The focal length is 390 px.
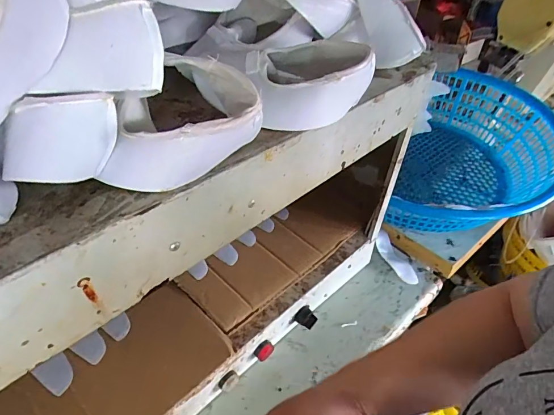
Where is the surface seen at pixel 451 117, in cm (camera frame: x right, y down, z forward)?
(46.4, -23.9, 102.9)

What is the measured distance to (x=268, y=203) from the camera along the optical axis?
0.366 meters

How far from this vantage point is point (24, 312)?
225 millimetres

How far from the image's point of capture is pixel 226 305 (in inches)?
21.53

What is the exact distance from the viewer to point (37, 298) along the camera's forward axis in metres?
0.227

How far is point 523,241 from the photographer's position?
1269 mm

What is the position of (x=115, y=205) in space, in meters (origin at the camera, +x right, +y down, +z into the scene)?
(-0.108, -0.001, 0.259)

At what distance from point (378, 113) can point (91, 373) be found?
45.3 centimetres

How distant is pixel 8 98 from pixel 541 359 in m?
0.346

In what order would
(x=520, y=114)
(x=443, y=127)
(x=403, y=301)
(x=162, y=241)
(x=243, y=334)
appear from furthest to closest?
(x=443, y=127) > (x=520, y=114) > (x=403, y=301) > (x=243, y=334) > (x=162, y=241)

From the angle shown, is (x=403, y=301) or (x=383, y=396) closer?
(x=383, y=396)

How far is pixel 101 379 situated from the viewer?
0.462 metres

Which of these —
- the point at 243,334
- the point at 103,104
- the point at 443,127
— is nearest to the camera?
the point at 103,104

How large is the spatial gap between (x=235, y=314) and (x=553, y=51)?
3.904ft

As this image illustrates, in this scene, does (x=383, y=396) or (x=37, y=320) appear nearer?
(x=37, y=320)

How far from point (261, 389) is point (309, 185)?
1.049 ft

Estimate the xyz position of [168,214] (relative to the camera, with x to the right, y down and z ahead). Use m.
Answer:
(-0.077, 0.005, 0.277)

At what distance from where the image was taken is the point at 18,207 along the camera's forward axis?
26.5 centimetres

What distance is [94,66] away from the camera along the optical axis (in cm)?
23.9

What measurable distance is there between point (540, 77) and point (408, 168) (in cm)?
68.9

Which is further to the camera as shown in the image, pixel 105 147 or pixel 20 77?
pixel 105 147

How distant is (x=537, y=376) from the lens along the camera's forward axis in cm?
22.4

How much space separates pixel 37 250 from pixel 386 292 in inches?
23.37
